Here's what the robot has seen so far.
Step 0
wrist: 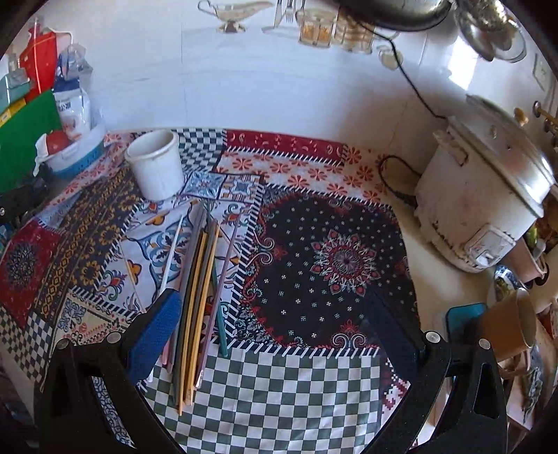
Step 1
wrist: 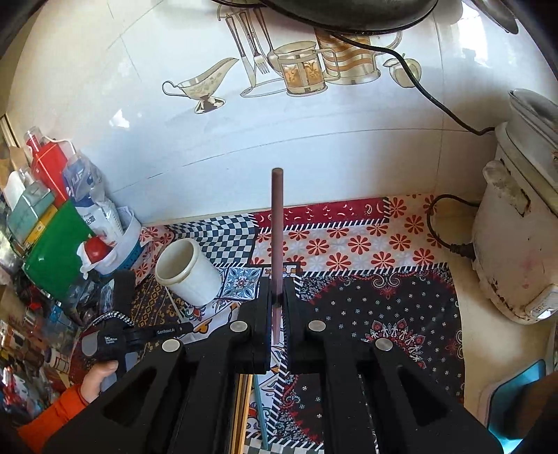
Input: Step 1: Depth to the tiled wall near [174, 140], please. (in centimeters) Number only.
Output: 33.0
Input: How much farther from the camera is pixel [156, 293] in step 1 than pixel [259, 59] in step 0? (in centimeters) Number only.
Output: 11.3
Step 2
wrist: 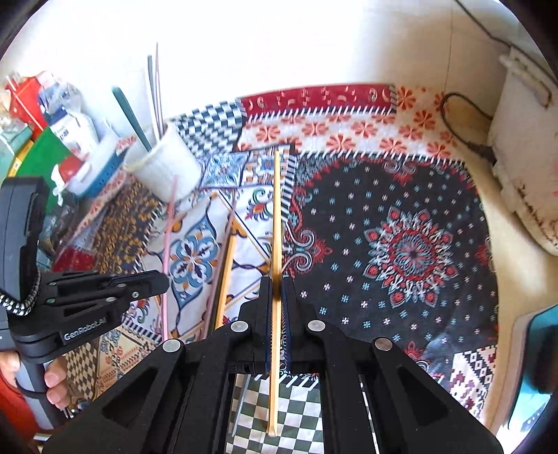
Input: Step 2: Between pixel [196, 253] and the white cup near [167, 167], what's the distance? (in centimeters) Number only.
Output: 11.6
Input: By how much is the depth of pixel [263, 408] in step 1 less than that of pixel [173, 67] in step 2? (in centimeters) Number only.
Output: 5.1
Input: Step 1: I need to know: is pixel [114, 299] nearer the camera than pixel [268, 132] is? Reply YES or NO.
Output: YES
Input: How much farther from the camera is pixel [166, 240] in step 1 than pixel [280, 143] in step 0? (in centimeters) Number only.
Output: 10.9
